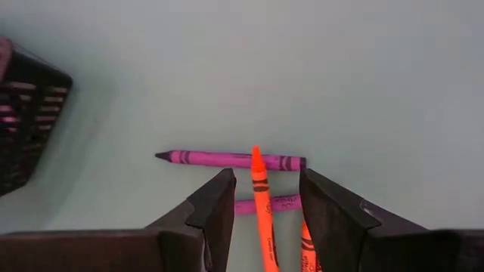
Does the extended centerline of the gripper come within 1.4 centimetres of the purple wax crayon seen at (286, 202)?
Nope
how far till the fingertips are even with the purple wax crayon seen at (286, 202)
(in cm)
Approximately 2.3 centimetres
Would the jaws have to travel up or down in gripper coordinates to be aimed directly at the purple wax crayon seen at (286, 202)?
Down
